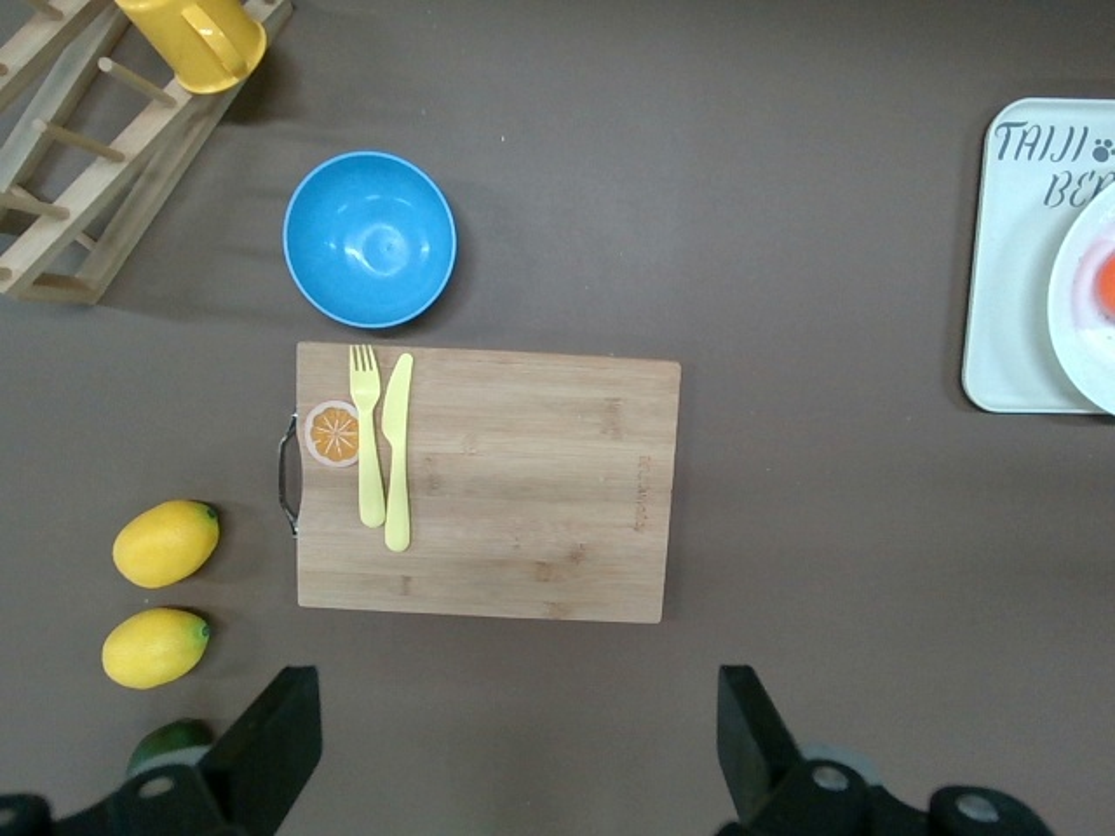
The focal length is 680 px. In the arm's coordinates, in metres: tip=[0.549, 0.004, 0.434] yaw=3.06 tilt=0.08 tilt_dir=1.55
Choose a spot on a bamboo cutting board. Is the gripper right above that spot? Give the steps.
Bamboo cutting board: pixel (540, 460)
Where the gripper would land: (549, 415)
Gap right in the picture ~ -0.008 m
Gap up in the picture ~ -0.041 m
Picture right, in the arm's axes = (cos(yaw), sin(yaw)) = (cos(3.06), sin(3.06)) = (-0.997, 0.082)
Picture up, in the arm's axes = (-sin(yaw), cos(yaw)) = (-0.082, -0.997)
Move = gap right * picture right + gap up * picture up = -0.008 * (-0.997, 0.082) + (-0.041) * (-0.082, -0.997) = (0.011, 0.040) m
Target = tip + move = (0.549, 0.004) + (0.011, 0.040) = (0.560, 0.044) m
Distance to move = sqrt(0.011**2 + 0.040**2) = 0.041 m
Lined up (within 0.02 m)? 0.041 >= 0.02, so no
